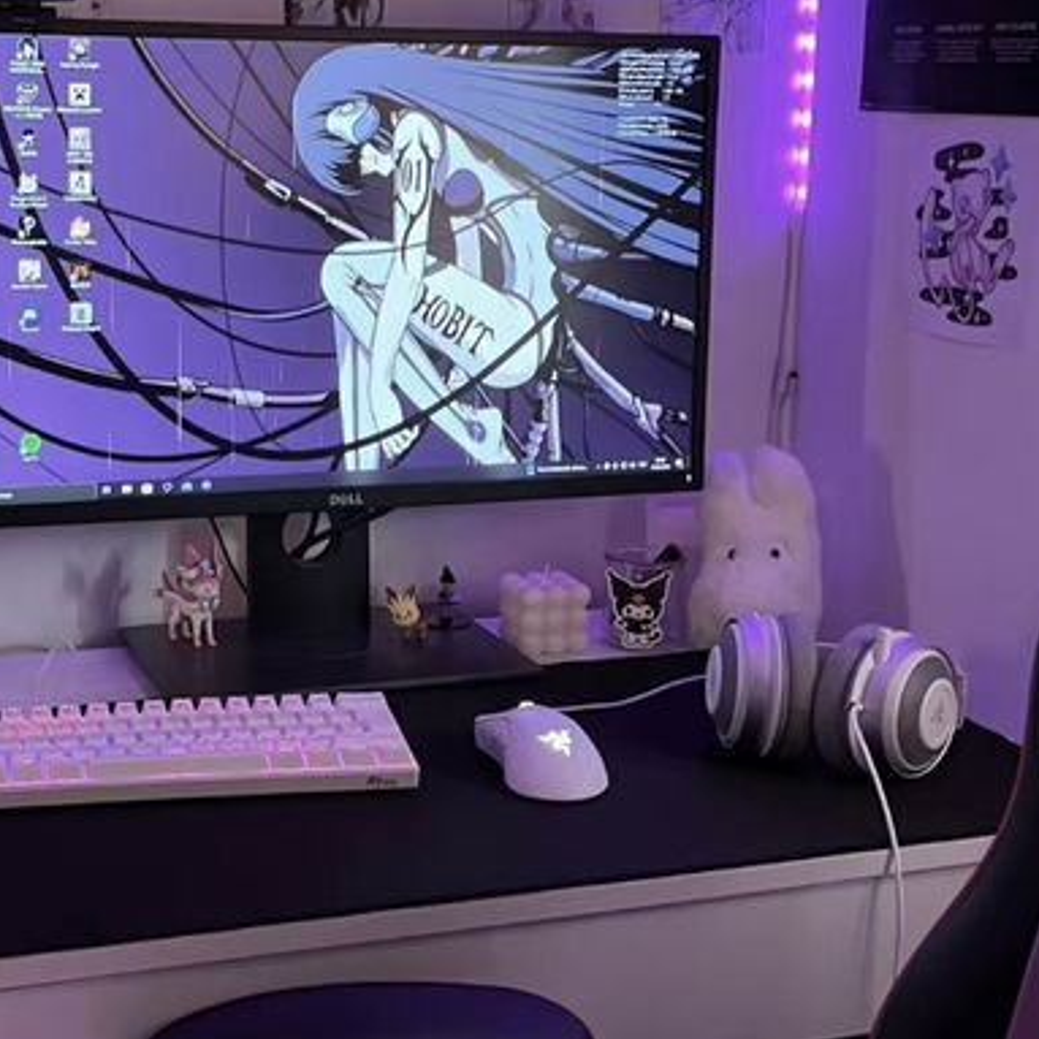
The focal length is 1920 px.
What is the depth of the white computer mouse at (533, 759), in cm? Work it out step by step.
Edge pixels: (480, 753), (600, 753)
True size: about 8.3 cm
Size in the image = 600 - 480 = 120 px
Distance from the camera = focal length * true size / size in the image = 1920 * 8.3 / 120 = 132.8 cm
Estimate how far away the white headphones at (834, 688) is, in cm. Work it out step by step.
Edge pixels: (705, 675), (964, 715)
True size: about 18.8 cm
Size in the image = sqrt((964 - 705)^2 + (715 - 675)^2) = 262 px
Distance from the camera = focal length * true size / size in the image = 1920 * 18.8 / 262 = 137.8 cm
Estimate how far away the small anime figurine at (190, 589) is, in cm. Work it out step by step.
Edge pixels: (194, 542), (194, 648)
True size: about 9.0 cm
Size in the image = 648 - 542 = 106 px
Distance from the camera = focal length * true size / size in the image = 1920 * 9.0 / 106 = 163.0 cm
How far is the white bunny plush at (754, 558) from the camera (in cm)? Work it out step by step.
Edge pixels: (715, 452), (714, 642)
True size: about 16.5 cm
Size in the image = sqrt((715 - 714)^2 + (642 - 452)^2) = 190 px
Distance from the camera = focal length * true size / size in the image = 1920 * 16.5 / 190 = 166.7 cm
